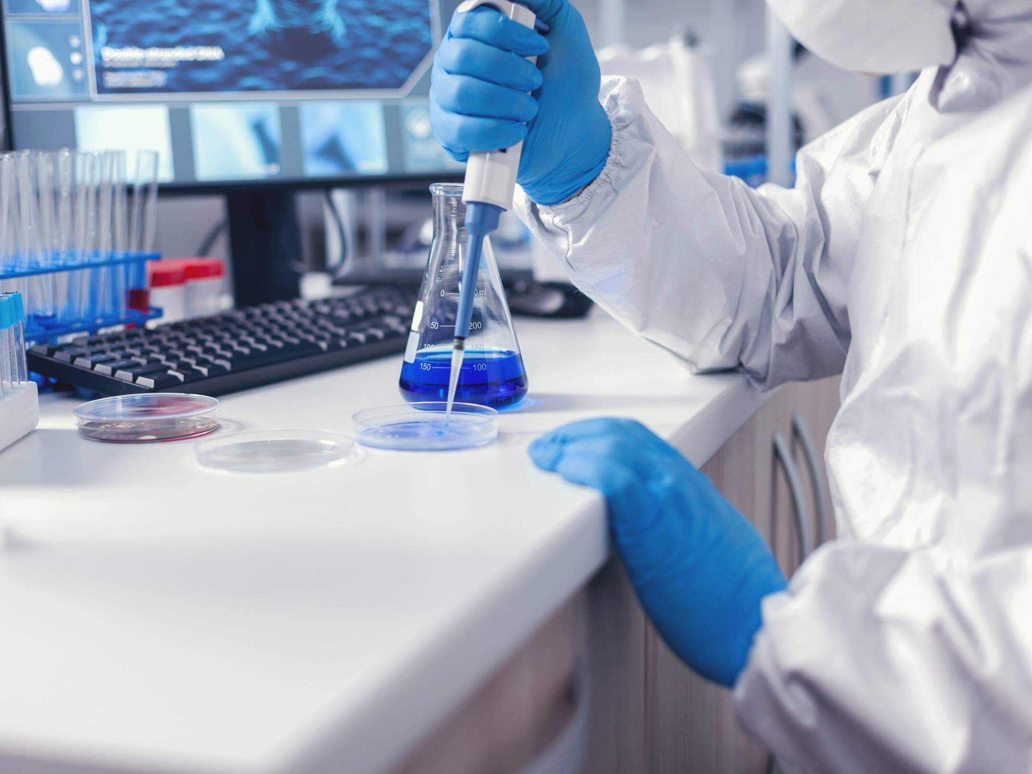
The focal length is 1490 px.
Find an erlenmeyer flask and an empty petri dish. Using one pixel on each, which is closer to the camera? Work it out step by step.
Erlenmeyer flask: at (439, 311), depth ≈ 98.5 cm
Empty petri dish: at (276, 450), depth ≈ 87.6 cm
Comparison: 87.6 < 98.5
Closer to the camera: empty petri dish
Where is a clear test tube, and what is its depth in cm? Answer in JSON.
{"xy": [61, 225], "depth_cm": 110.8}
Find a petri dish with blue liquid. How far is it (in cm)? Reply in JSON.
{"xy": [426, 426], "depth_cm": 90.4}
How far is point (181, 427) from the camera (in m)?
0.921
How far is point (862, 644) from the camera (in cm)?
75.6
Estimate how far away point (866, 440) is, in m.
0.915
